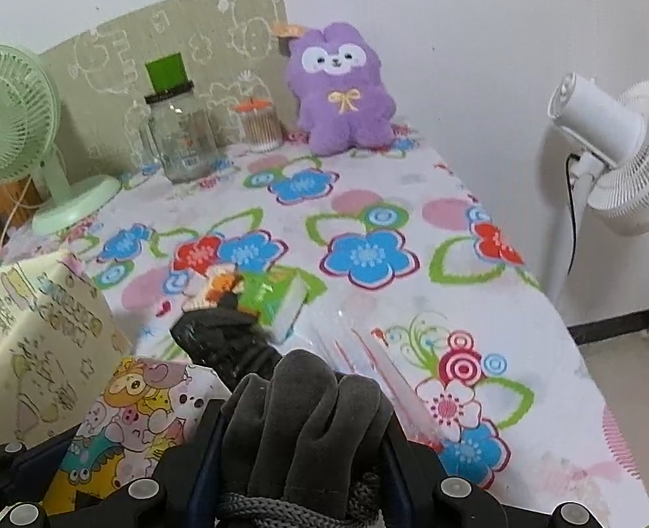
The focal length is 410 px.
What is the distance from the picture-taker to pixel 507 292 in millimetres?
282

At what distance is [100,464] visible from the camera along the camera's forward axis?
0.11 meters

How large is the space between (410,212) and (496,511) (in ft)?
1.13

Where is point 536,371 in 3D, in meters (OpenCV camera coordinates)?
(0.131, 0.062, 0.220)

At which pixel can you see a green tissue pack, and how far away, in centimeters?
[277, 299], 27.3 centimeters

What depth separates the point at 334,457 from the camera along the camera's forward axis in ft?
0.27

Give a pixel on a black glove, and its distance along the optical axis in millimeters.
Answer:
(223,336), 226 millimeters

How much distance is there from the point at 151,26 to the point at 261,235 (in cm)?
45.7

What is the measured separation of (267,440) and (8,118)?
0.56 m

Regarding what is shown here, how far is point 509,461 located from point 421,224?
238mm

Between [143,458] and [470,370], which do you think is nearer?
[143,458]

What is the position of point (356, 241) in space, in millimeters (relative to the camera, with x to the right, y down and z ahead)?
(29, -21, 364)

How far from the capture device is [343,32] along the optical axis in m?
0.56

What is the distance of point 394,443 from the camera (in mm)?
90

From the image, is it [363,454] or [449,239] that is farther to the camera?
[449,239]

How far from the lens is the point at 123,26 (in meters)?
0.54

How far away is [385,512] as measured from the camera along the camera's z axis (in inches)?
3.17

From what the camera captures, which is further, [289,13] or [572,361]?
[289,13]

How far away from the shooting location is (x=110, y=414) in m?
0.12
